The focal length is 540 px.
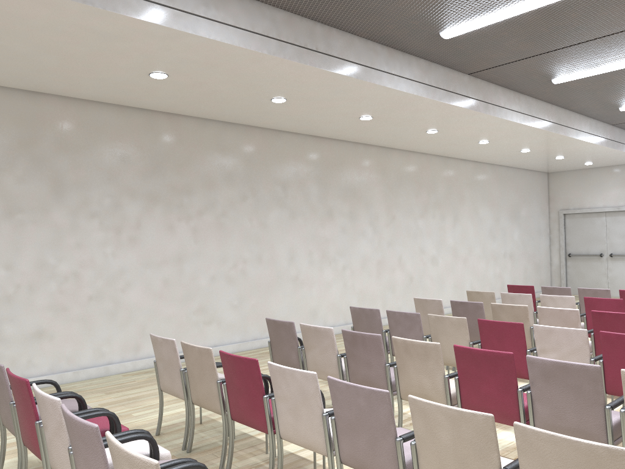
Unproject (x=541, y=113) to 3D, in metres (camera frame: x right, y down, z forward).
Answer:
(3.93, -2.09, 9.31)

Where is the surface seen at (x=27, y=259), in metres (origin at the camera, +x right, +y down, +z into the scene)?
(-3.34, 0.29, 6.36)

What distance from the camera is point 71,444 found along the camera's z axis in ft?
8.52

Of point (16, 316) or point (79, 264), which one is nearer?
point (16, 316)

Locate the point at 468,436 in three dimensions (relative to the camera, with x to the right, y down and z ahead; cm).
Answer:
(68, 88, 237)

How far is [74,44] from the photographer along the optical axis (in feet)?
16.3

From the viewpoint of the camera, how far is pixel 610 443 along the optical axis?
314cm

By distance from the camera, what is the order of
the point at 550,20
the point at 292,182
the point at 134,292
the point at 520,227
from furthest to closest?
the point at 520,227, the point at 292,182, the point at 134,292, the point at 550,20

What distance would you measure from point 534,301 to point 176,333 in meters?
5.48

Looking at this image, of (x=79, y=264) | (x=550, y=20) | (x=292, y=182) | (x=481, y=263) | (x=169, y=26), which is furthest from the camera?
(x=481, y=263)

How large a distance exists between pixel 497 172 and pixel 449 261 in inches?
122

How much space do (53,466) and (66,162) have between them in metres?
4.61

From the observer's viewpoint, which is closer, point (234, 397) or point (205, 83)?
point (234, 397)

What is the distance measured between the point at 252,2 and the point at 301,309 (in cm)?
530

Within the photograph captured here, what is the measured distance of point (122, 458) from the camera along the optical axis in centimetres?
202

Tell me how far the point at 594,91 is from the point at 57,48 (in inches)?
314

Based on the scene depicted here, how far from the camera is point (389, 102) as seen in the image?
7308 millimetres

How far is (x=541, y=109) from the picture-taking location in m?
9.31

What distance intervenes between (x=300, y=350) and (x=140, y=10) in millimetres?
3294

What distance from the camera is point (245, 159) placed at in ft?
27.8

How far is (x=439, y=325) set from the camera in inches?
212

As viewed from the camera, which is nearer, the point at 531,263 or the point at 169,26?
the point at 169,26

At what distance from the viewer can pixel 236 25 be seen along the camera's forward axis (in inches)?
201
